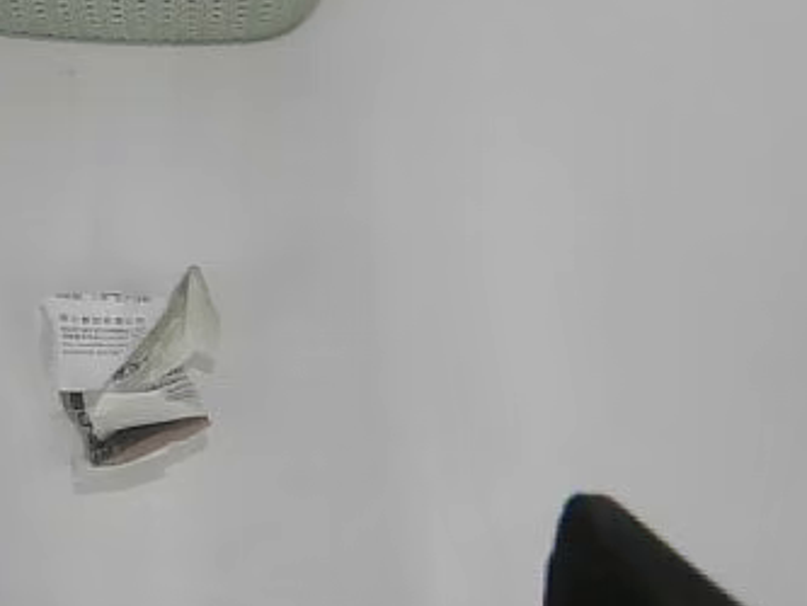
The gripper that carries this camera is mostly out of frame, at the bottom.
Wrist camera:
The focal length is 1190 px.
Query: What's the horizontal offset of the waste paper at (129,381) from the tool tip in this view?
Result: left by 1.7 in
